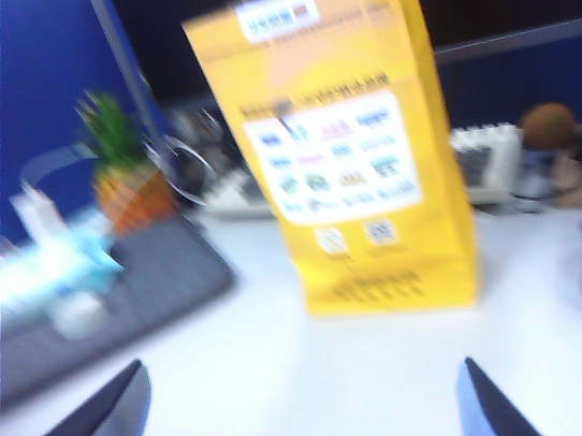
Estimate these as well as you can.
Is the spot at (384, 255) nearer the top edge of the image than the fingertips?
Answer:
yes
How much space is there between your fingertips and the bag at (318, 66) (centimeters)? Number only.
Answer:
25.5
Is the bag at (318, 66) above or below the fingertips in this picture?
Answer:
above
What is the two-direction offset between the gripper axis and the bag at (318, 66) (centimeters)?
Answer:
left 1.7 / down 2.5
